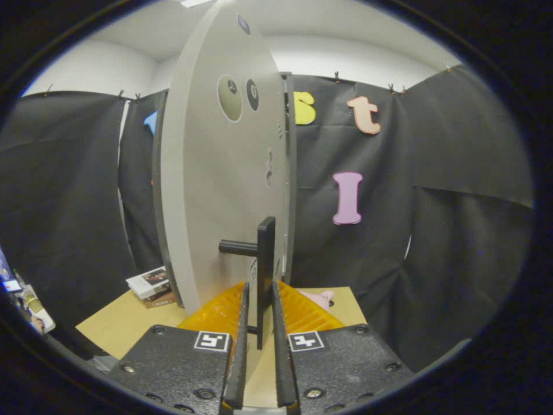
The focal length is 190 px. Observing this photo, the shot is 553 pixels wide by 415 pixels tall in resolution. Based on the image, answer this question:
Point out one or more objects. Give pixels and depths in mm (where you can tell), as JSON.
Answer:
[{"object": "wooden worktop", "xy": [130, 325], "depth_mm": 426}, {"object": "shoe cabinet door", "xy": [222, 190]}, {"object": "black handle", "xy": [265, 253]}]

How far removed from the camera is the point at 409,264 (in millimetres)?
917

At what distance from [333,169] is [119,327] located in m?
1.343

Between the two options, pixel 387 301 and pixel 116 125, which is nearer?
pixel 116 125

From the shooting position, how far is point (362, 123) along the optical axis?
906 millimetres

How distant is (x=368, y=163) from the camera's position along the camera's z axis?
0.946 m

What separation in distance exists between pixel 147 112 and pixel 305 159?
1.134 metres

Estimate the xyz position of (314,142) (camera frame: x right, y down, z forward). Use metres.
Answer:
(0.211, -0.398, 0.947)

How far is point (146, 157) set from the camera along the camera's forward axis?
0.938 metres

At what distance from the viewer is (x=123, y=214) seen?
37.01 inches

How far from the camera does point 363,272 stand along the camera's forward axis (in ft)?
3.483

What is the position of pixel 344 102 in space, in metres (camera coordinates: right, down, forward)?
(0.418, -0.706, 0.894)

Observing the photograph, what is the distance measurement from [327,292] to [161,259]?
991mm

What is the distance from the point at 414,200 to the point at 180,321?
4.543ft

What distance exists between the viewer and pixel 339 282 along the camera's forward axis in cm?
108.5

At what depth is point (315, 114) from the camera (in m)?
0.920
